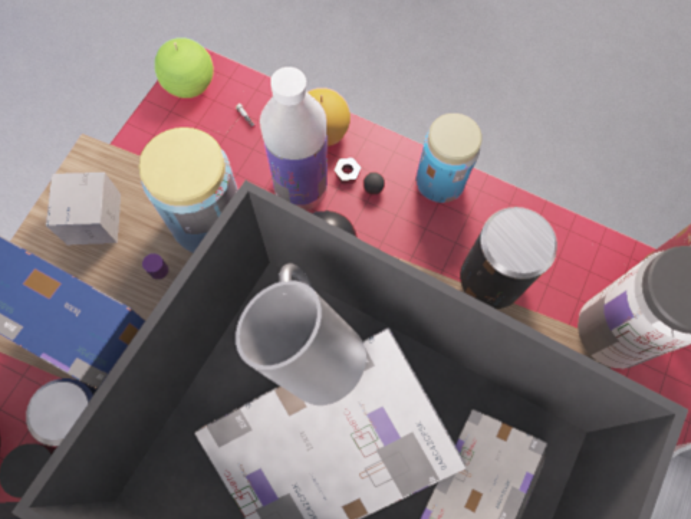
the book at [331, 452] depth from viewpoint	19.8 inches
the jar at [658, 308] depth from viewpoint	18.9 inches
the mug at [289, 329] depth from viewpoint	19.6 inches
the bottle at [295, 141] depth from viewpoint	21.8 inches
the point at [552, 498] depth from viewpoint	22.1 inches
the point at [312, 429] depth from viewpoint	19.9 inches
